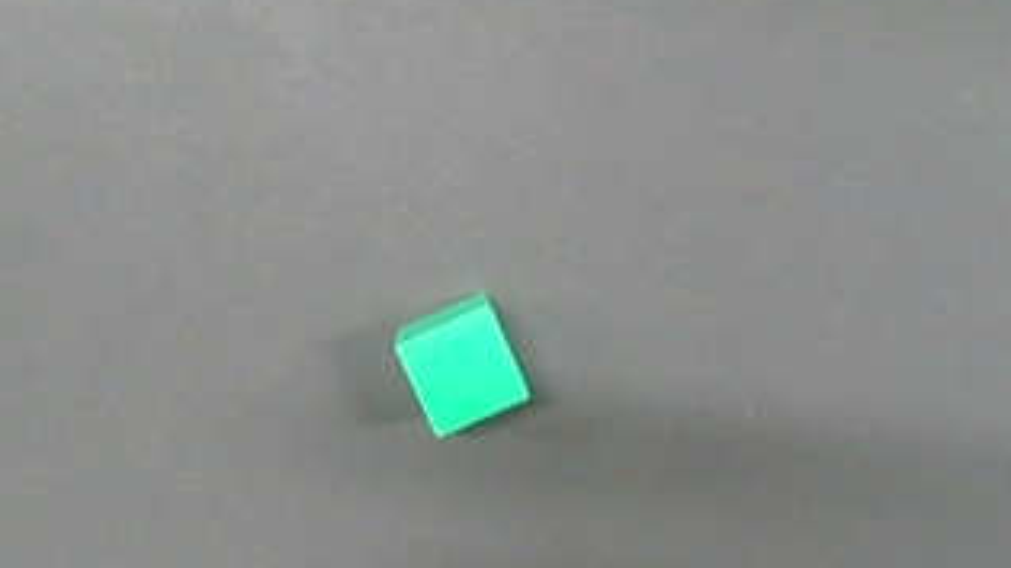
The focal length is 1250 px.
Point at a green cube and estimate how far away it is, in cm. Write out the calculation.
Location: (460, 361)
Edge pixels: (437, 311), (484, 420)
Span in the image = √((484 - 437)² + (420 - 311)²) = 119 px
Actual span ≈ 4.0 cm
Distance = focal length · actual span / span in the image = 1250 · 4.0 / 119 = 42.0 cm
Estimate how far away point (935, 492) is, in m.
0.472
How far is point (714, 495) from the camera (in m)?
0.468
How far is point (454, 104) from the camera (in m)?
0.431
